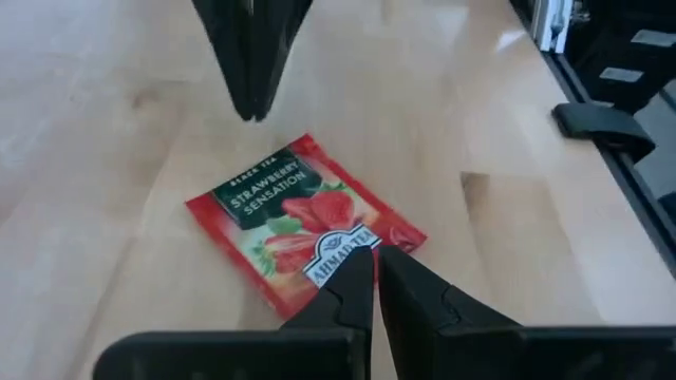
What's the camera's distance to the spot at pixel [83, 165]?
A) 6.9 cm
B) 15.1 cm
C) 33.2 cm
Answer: B) 15.1 cm
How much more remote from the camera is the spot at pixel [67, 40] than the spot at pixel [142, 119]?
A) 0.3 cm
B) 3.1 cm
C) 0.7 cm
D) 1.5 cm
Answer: B) 3.1 cm
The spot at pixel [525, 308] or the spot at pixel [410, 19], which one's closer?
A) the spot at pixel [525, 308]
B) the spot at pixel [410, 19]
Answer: A) the spot at pixel [525, 308]
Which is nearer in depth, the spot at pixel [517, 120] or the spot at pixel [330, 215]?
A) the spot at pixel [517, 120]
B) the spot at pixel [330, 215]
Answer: B) the spot at pixel [330, 215]
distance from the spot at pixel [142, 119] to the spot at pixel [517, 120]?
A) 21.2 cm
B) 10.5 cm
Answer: A) 21.2 cm
